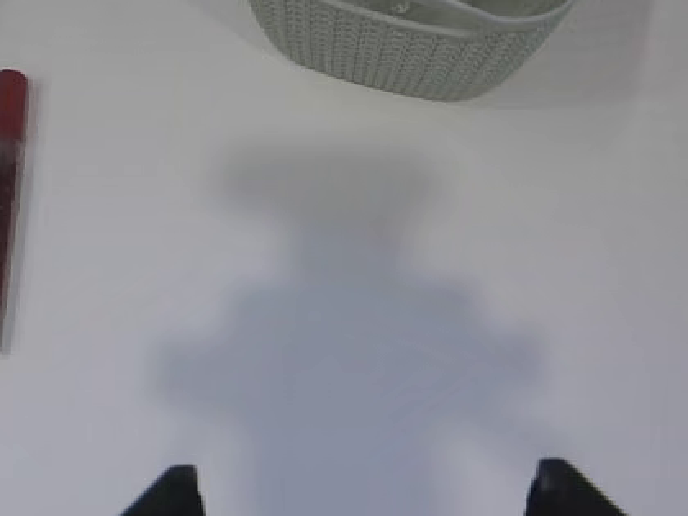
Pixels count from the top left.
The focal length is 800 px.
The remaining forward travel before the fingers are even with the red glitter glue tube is 0.257 meters.
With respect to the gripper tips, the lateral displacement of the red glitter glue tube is 0.156 meters to the left.
